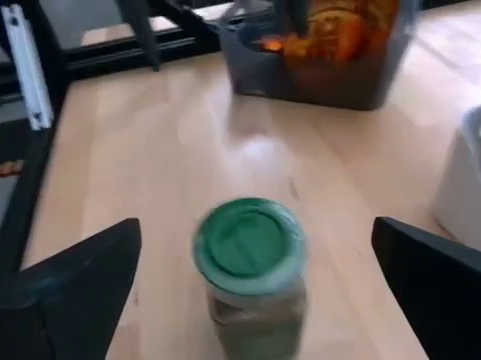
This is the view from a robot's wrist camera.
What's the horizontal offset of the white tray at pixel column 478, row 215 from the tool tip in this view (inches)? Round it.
Something like 6 in to the right.
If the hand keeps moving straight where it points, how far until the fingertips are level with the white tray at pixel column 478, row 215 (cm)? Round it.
It's 8 cm.
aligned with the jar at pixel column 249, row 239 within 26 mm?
yes
